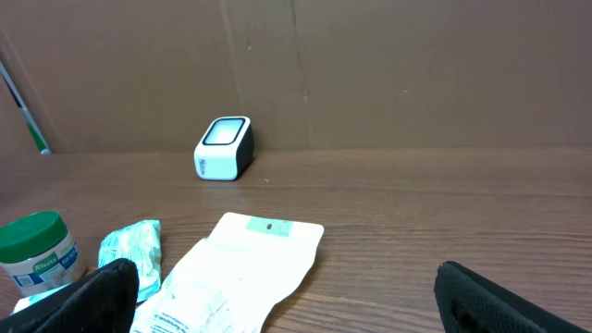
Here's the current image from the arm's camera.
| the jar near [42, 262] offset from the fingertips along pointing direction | 0.179m |
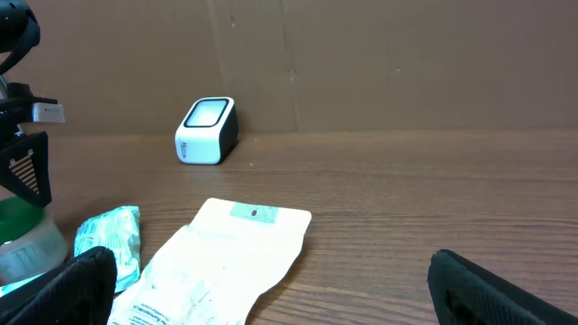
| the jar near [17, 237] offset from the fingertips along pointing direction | 0.186m |
